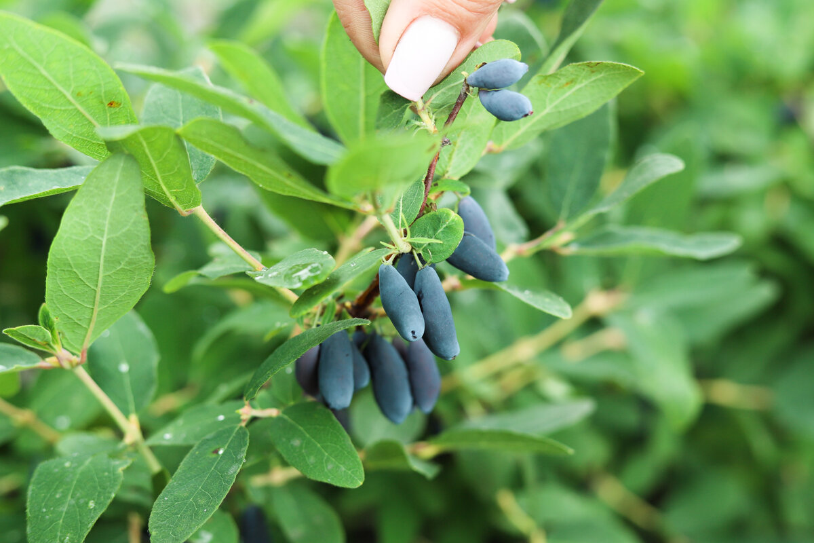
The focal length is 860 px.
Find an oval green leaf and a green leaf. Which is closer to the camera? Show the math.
Oval green leaf: pixel (99, 254), depth: about 17.7 cm
Green leaf: pixel (248, 111), depth: about 15.0 cm
Comparison: 15.0 < 17.7
Closer to the camera: green leaf
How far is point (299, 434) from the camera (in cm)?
20.2
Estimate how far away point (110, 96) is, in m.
0.178
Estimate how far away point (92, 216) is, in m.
0.172
